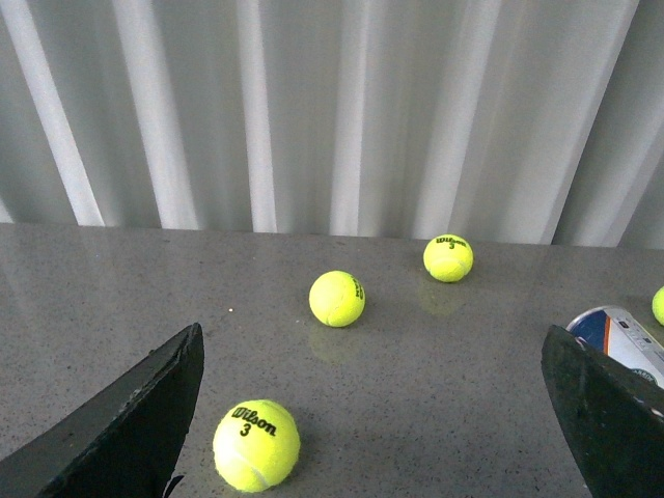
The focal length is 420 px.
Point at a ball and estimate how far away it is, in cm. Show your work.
Position in the image: (256, 438)
Edges: (213, 445), (299, 445)
Apparent span = 299 − 213 = 86 px
Physical span ≈ 6.6 cm
Depth = focal length × physical span ÷ apparent span = 420 × 6.6 ÷ 86 = 32.2 cm
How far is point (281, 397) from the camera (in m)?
0.41
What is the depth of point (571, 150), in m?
0.62
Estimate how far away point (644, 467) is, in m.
0.07
